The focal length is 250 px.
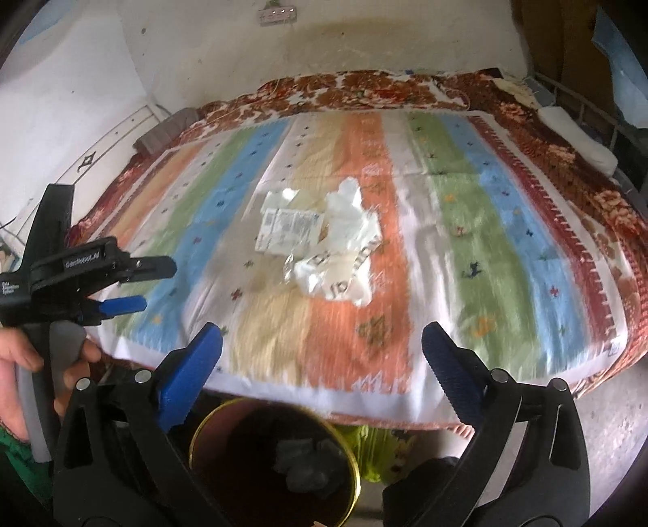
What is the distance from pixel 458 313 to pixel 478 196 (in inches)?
10.06

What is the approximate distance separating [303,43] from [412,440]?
1.49 metres

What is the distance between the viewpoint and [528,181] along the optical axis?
395 mm

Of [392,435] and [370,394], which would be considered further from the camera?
[392,435]

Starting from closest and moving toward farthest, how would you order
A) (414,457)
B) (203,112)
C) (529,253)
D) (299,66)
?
(529,253)
(414,457)
(299,66)
(203,112)

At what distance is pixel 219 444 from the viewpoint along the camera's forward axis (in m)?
0.30

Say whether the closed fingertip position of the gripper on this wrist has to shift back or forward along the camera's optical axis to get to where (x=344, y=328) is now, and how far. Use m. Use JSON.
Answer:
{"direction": "forward", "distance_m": 0.157}

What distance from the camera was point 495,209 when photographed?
0.36 m

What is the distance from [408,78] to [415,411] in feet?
3.71

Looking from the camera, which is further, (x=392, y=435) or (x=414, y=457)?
(x=392, y=435)

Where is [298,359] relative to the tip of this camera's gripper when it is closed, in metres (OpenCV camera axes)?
(-0.028, 0.084, 0.144)

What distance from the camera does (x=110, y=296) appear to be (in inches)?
15.56

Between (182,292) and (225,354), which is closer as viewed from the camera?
(225,354)

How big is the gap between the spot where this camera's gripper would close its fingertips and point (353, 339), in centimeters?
16.3

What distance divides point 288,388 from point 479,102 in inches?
42.80

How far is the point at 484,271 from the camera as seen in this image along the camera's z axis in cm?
29.6

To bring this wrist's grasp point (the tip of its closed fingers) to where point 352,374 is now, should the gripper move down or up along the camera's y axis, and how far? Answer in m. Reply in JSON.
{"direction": "down", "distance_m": 0.095}

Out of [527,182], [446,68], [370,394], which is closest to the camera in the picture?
[370,394]

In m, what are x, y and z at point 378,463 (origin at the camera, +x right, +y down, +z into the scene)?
(0.125, 0.453, 0.395)

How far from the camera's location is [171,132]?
1011mm

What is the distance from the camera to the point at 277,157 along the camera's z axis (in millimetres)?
602

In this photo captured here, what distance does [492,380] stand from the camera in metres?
0.06

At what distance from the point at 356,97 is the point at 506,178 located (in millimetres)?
687

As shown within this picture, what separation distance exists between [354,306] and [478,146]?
21.73 inches

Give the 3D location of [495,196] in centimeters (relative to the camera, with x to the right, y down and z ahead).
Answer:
(33.6, -11.6, 38.6)

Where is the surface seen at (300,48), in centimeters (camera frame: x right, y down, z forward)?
(-9.9, -97.8, 86.8)

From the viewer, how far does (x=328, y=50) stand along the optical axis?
0.86 metres
